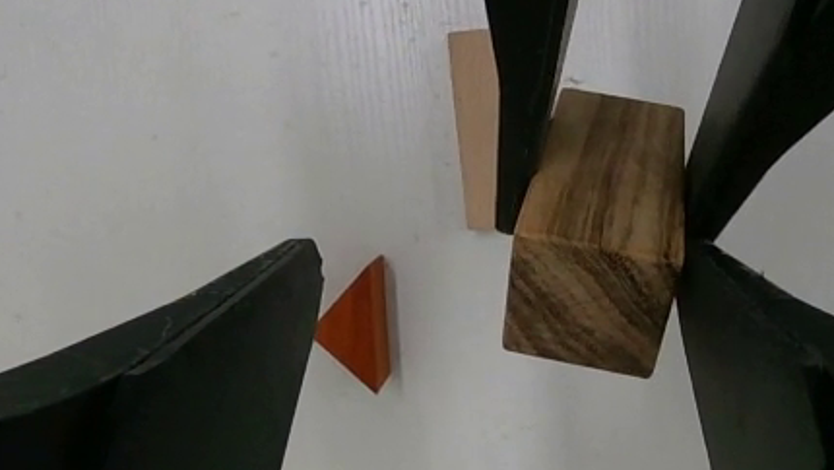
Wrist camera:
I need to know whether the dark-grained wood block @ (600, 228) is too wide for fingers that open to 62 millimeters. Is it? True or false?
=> False.
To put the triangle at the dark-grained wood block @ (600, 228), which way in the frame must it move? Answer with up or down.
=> Up.
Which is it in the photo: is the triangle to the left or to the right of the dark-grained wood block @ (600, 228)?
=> Left.
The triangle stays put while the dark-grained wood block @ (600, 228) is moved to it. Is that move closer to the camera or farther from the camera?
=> Farther.
